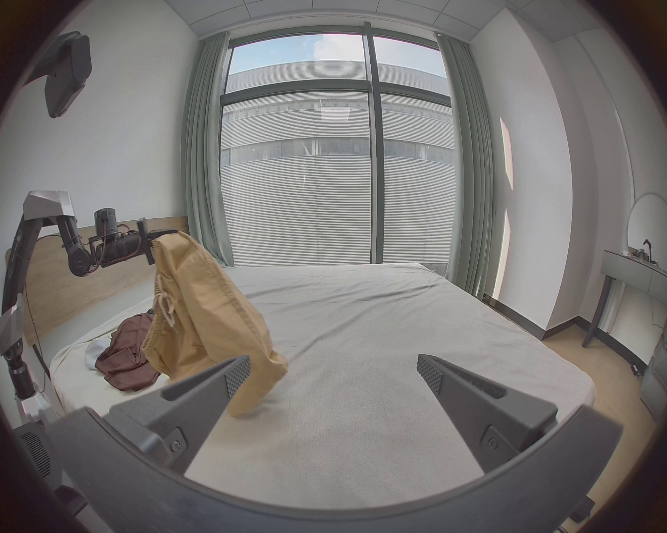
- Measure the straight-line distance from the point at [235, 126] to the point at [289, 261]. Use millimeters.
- ~1386 millimeters
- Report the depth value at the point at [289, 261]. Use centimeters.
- It's about 160.3 centimeters away.
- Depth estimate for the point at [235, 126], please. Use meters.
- It's 1.269 meters away.
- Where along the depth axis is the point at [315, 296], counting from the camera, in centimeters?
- 89.4 centimeters from the camera.
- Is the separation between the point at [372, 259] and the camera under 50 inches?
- Nope
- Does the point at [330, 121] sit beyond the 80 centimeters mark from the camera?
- Yep
